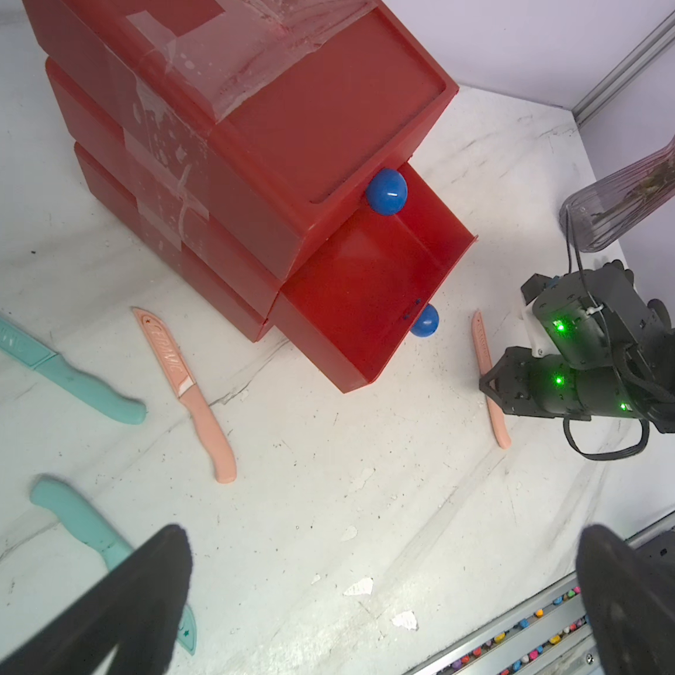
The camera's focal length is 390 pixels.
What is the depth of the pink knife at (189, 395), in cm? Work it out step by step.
Real size: about 16.5 cm
Edge pixels: (148, 312), (232, 481)
Size in the image = sqrt((232 - 148)^2 + (481 - 312)^2) = 189 px
Distance = focal length * real size / size in the image = 390 * 16.5 / 189 = 34.0 cm
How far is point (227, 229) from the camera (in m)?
0.263
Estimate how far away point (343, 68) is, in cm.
25.5
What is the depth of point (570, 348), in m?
0.333
